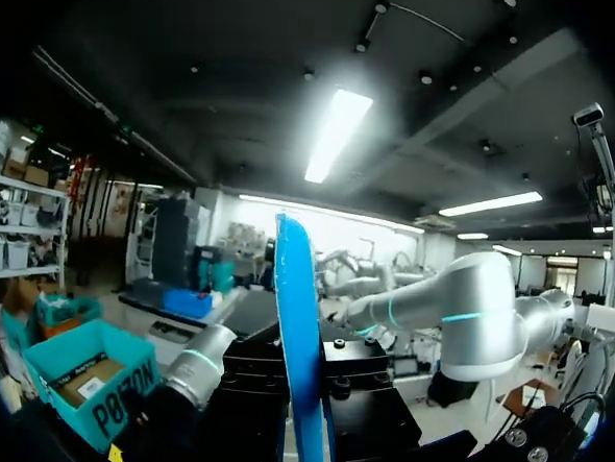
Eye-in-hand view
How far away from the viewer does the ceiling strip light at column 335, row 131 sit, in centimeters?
211.7cm
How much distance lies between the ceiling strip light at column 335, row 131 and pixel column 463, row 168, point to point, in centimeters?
185.7cm
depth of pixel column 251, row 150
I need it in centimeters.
384.6cm
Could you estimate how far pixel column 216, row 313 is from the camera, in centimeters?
142.8cm
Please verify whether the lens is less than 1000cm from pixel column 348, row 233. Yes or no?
yes
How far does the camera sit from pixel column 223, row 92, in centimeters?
228.6cm
